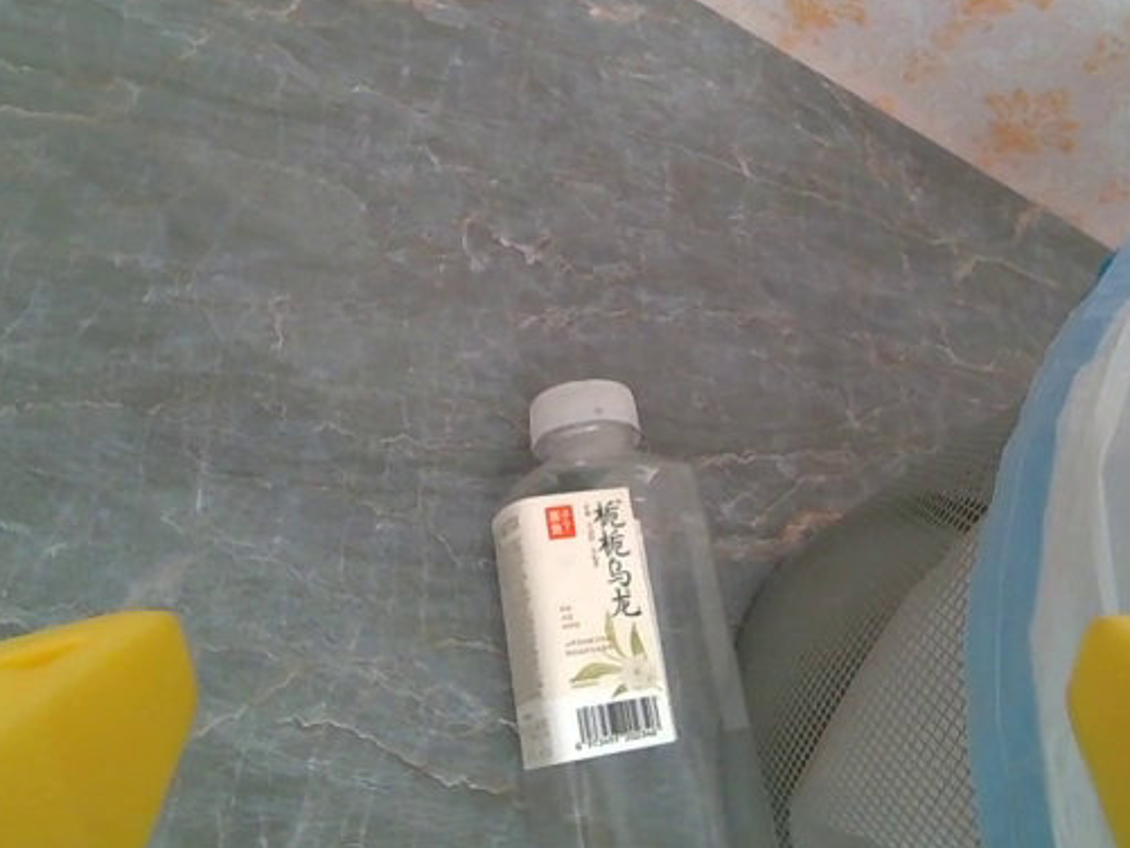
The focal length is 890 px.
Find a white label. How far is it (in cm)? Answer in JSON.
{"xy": [587, 659], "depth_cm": 27.1}
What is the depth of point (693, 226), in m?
0.432
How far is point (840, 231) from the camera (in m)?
0.468
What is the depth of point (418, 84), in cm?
41.1
